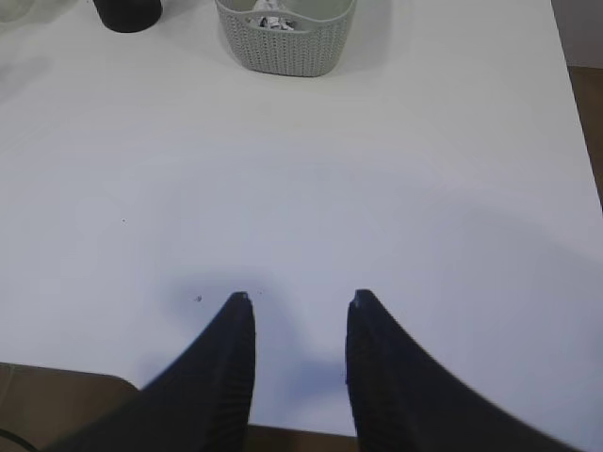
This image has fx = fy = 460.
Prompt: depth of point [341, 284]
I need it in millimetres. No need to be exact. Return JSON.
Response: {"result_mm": 428}

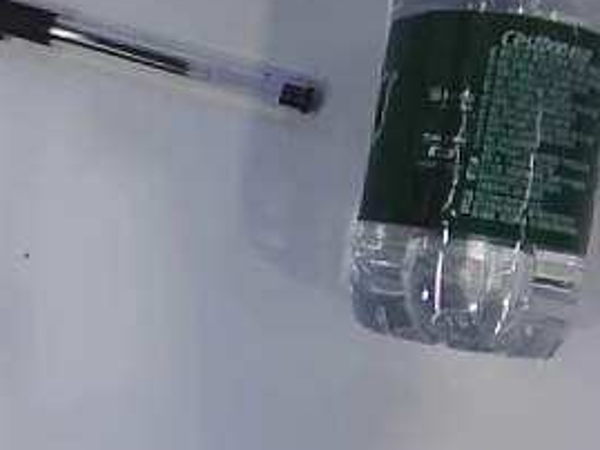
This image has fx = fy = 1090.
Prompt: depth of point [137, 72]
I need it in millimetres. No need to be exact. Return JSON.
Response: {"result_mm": 338}

